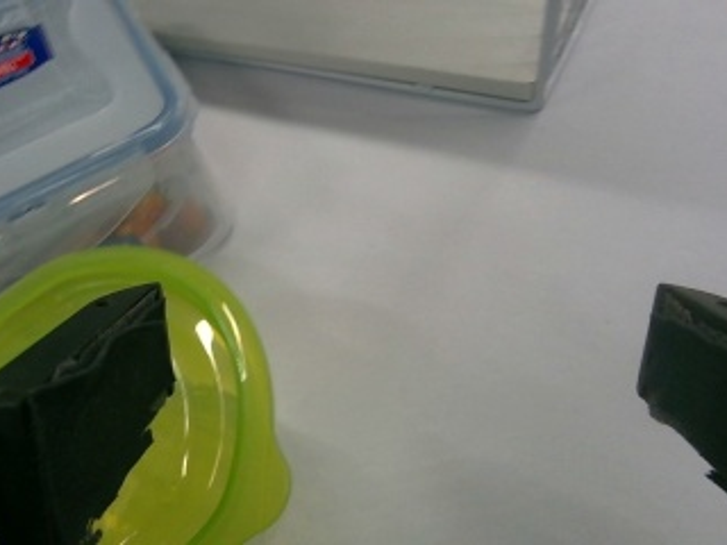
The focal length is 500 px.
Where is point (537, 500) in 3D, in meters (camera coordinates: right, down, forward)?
(0.052, 0.068, 0.147)

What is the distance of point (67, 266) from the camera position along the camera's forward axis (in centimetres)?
16.0

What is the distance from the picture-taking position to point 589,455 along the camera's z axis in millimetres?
152

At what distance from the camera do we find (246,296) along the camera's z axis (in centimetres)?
20.5

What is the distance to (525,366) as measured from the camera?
0.17m

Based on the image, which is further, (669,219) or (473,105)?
(473,105)

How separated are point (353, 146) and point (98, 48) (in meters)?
0.12

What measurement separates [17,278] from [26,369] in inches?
5.52

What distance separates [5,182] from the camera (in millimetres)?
163

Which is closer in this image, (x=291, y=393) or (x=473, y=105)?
(x=291, y=393)

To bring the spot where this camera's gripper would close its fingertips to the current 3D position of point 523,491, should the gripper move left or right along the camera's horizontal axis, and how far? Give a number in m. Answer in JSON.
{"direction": "right", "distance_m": 0.040}

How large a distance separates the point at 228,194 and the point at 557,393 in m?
0.17

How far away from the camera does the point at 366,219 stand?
218mm

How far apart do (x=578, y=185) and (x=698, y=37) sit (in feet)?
0.41

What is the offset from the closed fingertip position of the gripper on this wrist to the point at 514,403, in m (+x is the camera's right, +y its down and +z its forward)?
(0.042, 0.037, 0.051)

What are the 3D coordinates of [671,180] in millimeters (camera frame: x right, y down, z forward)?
(127, -38, 204)

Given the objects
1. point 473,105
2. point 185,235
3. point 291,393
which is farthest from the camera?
point 473,105

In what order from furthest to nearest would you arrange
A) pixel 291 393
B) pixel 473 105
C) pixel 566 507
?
1. pixel 473 105
2. pixel 291 393
3. pixel 566 507

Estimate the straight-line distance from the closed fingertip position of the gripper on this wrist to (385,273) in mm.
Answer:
88

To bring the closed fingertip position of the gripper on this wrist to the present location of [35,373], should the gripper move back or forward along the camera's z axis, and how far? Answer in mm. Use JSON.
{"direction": "back", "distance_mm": 52}

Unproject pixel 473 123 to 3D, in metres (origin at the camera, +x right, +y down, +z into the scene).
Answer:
(0.054, -0.073, 0.241)

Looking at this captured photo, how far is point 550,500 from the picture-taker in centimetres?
14.6

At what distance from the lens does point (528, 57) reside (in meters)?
0.24

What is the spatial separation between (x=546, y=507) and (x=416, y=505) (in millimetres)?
38

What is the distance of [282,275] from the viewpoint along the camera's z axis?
0.21m

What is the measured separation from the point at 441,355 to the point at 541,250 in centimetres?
6.0

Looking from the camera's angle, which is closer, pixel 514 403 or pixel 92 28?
pixel 514 403
